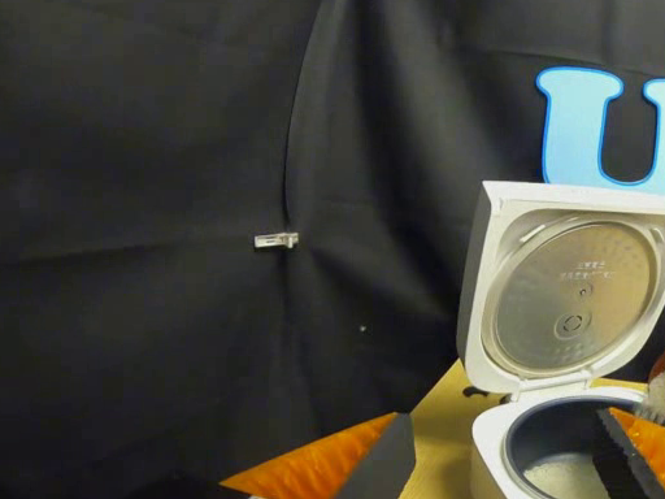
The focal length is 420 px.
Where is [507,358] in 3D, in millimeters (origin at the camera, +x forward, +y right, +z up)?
(377, 167, -127)

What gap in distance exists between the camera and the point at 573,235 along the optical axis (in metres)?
0.310

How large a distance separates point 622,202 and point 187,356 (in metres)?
0.782

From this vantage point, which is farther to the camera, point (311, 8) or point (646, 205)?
point (311, 8)

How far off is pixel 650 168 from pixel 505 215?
0.506 metres

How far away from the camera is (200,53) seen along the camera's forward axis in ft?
2.169

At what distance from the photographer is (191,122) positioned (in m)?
0.699

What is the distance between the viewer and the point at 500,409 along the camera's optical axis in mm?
379

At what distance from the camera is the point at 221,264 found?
0.815 metres

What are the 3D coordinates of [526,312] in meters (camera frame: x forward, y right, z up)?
(0.350, 0.176, -0.069)

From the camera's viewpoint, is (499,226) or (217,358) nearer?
(499,226)

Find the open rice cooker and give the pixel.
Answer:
(563,494)

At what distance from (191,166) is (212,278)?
239mm

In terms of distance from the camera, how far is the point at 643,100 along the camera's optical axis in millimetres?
536

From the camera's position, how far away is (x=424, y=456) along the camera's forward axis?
0.494 m

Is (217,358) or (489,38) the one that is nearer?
(489,38)

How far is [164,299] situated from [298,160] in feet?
1.405

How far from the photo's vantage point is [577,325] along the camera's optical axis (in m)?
0.361
